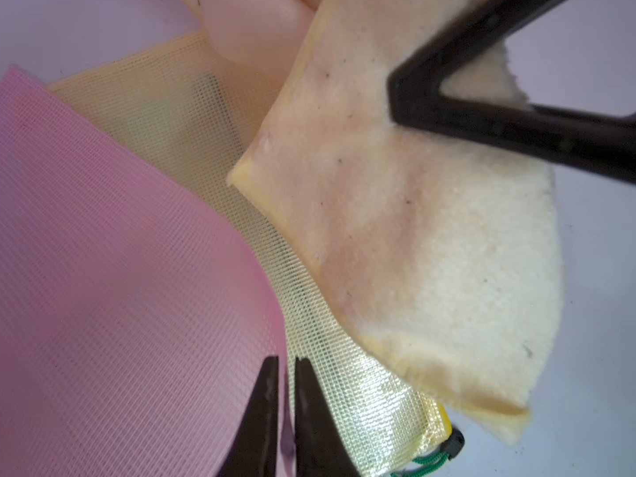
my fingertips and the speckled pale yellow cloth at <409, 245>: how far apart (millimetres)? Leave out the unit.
59

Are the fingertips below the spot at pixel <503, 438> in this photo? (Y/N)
N

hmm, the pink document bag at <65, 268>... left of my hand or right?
left

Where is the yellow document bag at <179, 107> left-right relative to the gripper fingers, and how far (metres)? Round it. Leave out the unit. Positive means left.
+0.08

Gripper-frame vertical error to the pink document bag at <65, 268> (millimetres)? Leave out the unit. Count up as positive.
-48

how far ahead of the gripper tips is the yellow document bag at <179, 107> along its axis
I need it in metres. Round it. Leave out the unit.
0.18

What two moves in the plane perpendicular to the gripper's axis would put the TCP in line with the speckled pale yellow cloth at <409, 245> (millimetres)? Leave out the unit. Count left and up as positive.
(-44, +30)

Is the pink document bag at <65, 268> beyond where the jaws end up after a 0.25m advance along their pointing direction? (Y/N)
N

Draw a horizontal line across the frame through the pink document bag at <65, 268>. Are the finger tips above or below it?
below

